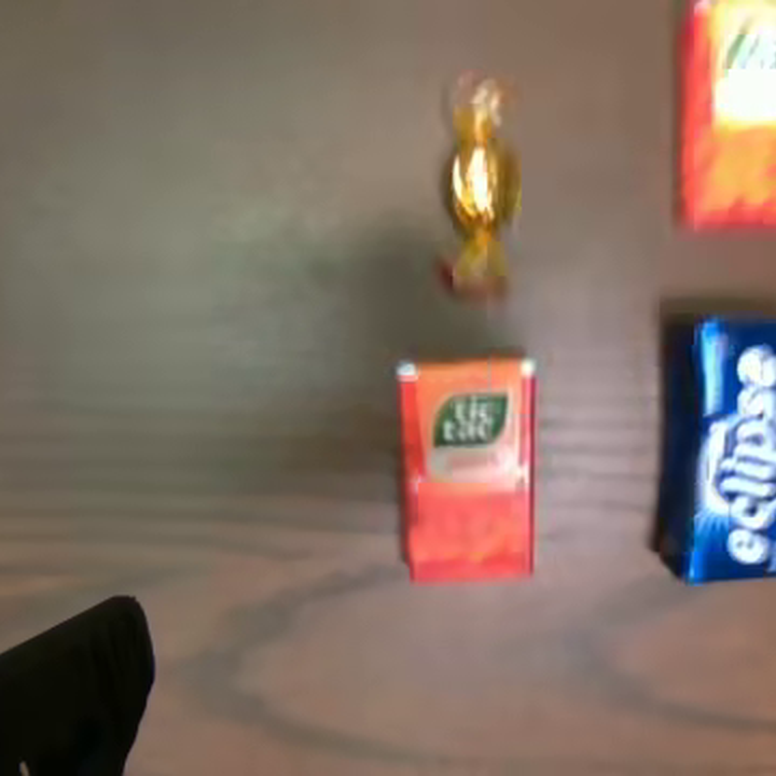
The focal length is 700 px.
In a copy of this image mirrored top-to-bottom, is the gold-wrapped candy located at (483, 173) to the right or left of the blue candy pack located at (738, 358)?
left
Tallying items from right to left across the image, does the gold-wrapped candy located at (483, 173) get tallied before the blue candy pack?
no
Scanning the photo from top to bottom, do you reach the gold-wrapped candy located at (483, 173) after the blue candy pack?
no
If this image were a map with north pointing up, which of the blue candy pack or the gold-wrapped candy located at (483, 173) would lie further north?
the gold-wrapped candy
